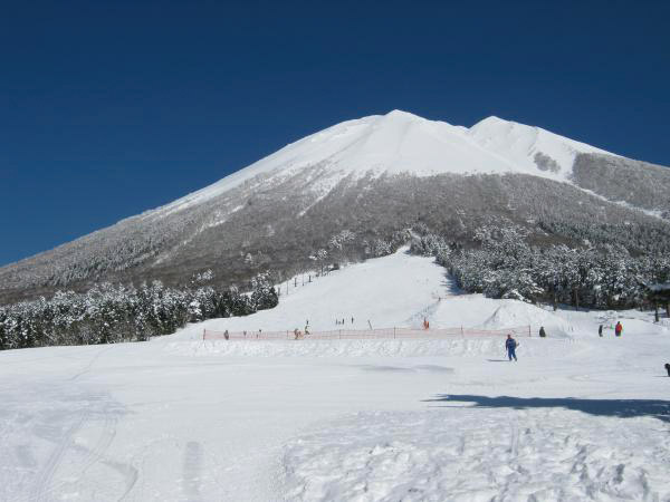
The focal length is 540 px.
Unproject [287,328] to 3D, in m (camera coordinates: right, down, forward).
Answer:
(-6.41, 10.48, 72.56)

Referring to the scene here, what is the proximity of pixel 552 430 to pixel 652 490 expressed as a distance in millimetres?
3051

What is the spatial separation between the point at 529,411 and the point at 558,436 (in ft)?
9.73

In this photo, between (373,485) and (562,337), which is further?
(562,337)

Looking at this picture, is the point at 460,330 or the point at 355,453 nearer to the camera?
the point at 355,453

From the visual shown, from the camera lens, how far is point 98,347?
38000mm

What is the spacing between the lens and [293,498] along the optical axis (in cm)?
771

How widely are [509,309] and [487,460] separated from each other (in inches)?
1763

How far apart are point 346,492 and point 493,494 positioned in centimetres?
201

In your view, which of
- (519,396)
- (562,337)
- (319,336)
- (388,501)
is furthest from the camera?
(319,336)

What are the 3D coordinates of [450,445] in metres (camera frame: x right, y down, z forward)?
(1.97, 3.32, 9.16)

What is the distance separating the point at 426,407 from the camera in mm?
13977

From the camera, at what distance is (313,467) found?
875cm

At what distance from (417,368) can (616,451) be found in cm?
1816

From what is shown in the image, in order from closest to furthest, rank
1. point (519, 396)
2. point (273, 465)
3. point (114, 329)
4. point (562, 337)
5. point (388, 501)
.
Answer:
1. point (388, 501)
2. point (273, 465)
3. point (519, 396)
4. point (562, 337)
5. point (114, 329)

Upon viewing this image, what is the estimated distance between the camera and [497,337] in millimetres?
34594

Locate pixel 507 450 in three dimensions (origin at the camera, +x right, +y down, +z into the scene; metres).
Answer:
(2.79, 3.23, 8.70)

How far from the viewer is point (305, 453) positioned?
378 inches

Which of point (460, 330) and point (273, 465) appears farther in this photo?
point (460, 330)

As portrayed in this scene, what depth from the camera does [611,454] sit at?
795cm

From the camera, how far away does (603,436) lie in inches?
354

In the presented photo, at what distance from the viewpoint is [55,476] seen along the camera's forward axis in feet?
29.3

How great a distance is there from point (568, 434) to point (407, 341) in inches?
1089
